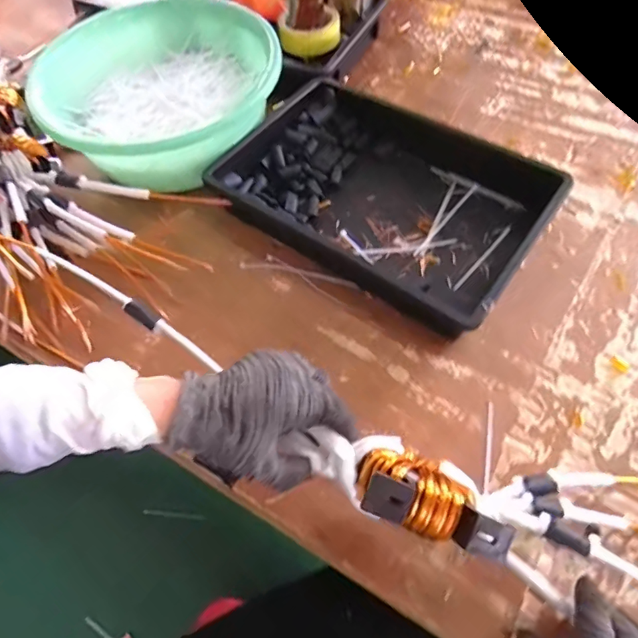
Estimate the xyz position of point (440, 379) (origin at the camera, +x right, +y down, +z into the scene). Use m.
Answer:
(0.125, 0.062, 0.482)

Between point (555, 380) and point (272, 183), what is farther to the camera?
point (272, 183)

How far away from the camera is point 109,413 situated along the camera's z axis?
1.021 feet

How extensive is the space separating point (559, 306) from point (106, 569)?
1.068 metres

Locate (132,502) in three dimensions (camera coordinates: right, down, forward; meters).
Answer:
(-0.431, 0.423, 1.085)

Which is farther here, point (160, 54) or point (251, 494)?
point (160, 54)

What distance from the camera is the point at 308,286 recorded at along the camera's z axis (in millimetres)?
554

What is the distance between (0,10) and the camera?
88.2 centimetres

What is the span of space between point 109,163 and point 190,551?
89.3 cm

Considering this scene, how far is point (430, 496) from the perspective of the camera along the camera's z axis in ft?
1.019

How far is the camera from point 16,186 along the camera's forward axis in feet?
1.781

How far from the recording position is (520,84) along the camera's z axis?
72.2 centimetres

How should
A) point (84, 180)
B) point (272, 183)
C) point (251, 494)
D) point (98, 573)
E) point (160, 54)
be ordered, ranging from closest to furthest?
1. point (251, 494)
2. point (84, 180)
3. point (272, 183)
4. point (160, 54)
5. point (98, 573)

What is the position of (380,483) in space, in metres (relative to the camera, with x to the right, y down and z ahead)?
(0.039, 0.105, 0.298)

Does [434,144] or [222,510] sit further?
[222,510]

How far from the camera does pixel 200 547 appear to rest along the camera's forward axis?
108.6 centimetres

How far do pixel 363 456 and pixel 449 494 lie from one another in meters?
0.068

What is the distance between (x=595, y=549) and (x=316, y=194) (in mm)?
479

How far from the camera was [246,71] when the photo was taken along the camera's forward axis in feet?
2.102

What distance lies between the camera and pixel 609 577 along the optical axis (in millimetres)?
383

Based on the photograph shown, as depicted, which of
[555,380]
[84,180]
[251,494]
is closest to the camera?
[251,494]

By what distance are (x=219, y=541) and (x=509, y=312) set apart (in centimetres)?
89.6

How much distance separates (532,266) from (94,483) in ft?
3.340
